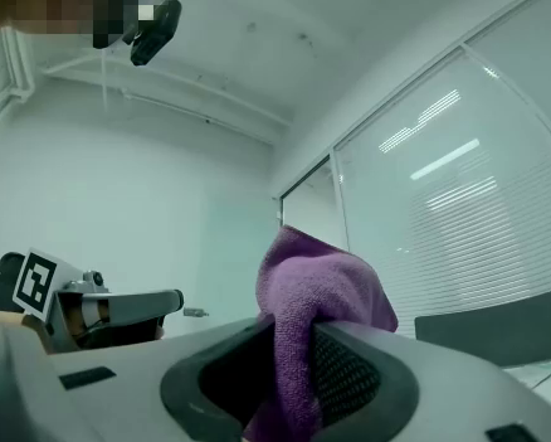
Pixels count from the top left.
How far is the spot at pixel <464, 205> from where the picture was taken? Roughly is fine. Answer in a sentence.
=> The distance between the lens and the spot at pixel <464, 205> is 63 cm.
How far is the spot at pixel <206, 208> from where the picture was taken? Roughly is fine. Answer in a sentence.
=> The distance between the lens and the spot at pixel <206, 208> is 193 cm.
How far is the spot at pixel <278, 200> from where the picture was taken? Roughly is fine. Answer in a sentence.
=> The distance between the lens and the spot at pixel <278, 200> is 229 cm.
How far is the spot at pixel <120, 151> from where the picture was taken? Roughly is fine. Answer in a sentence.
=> The distance between the lens and the spot at pixel <120, 151> is 173 cm.
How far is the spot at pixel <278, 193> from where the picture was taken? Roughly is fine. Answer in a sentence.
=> The distance between the lens and the spot at pixel <278, 193> is 223 cm.
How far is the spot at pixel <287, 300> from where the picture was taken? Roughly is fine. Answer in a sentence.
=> The distance between the lens and the spot at pixel <287, 300> is 10 cm.
